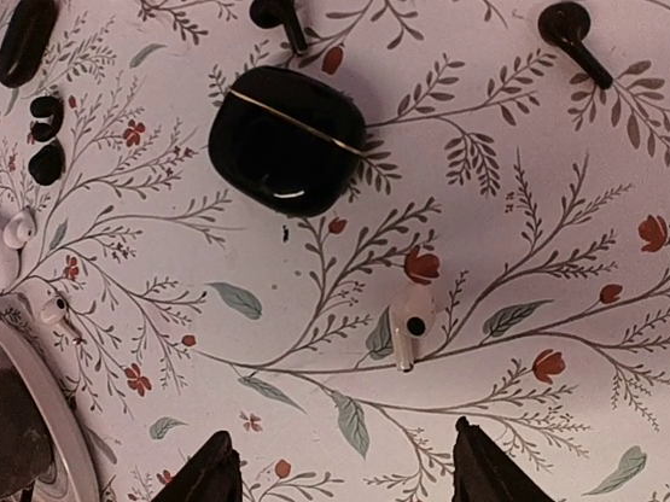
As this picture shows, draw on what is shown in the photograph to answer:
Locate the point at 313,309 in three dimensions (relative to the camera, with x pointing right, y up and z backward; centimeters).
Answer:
(-0.8, -2.1, -15.0)

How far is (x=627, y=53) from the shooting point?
0.10 m

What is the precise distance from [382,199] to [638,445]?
0.13m

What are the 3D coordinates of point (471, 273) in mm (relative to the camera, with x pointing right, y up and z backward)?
(44, -7, -130)

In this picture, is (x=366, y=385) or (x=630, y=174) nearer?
(x=630, y=174)

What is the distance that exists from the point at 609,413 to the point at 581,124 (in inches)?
3.94

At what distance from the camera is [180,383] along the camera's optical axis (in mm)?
178

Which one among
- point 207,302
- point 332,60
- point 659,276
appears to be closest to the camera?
point 659,276

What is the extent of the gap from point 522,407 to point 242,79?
0.15 m

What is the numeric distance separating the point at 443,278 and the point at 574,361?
0.06 meters

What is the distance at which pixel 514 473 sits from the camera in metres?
0.07

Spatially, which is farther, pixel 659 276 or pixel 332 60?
pixel 332 60

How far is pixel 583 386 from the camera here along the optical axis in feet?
0.39

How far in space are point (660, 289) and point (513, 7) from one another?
4.23 inches

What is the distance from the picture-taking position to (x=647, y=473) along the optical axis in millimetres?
111

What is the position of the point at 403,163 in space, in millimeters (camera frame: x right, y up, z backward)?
(23, 29, -134)

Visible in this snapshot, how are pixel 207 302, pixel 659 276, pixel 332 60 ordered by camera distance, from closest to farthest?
pixel 659 276 < pixel 332 60 < pixel 207 302

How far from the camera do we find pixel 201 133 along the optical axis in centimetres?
16.0

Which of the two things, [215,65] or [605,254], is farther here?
[215,65]

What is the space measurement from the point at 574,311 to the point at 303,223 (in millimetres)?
99

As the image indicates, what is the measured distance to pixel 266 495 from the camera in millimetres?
169

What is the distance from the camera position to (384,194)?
0.14 meters

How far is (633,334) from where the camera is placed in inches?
4.41
